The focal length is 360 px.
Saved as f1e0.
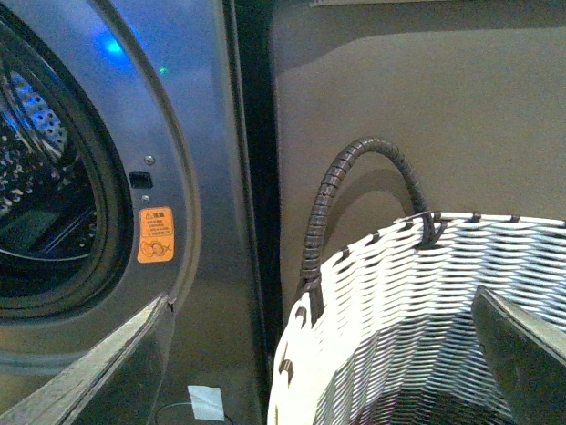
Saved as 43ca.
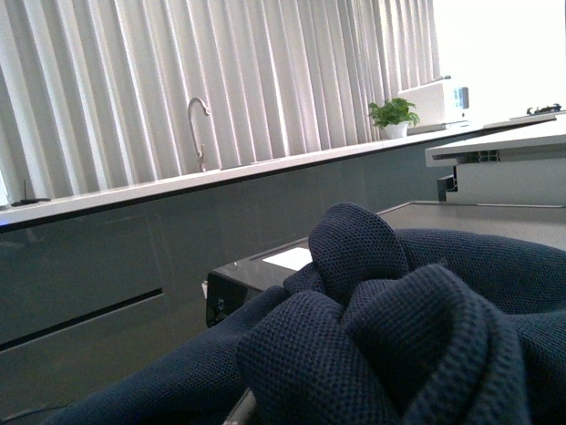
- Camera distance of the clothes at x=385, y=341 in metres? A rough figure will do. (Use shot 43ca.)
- approximately 0.07 m
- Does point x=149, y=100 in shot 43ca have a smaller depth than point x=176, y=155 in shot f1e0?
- no
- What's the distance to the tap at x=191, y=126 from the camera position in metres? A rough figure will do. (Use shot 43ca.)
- approximately 2.05 m
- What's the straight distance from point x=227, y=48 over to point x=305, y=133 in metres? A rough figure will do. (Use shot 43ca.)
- approximately 0.76 m
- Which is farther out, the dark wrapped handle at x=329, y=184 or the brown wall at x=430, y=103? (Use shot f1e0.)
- the brown wall
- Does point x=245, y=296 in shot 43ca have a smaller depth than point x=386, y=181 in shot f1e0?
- no
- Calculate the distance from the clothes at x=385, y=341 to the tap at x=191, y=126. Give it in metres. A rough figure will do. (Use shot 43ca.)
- approximately 2.11 m
